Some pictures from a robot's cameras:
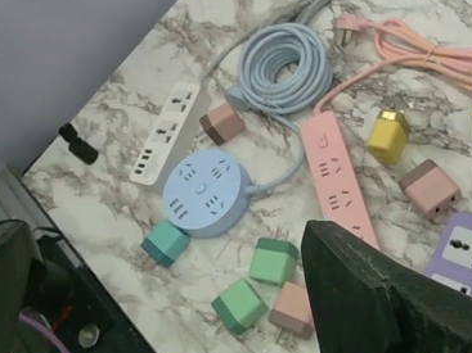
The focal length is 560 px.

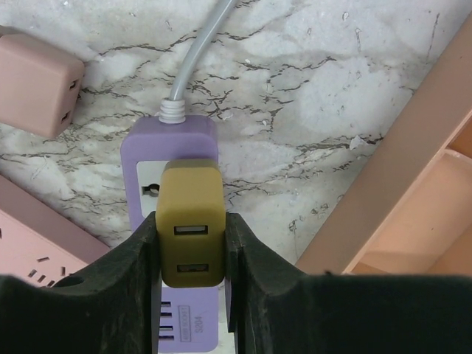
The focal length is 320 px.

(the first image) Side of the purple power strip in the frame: right.
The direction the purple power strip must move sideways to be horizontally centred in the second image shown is right.
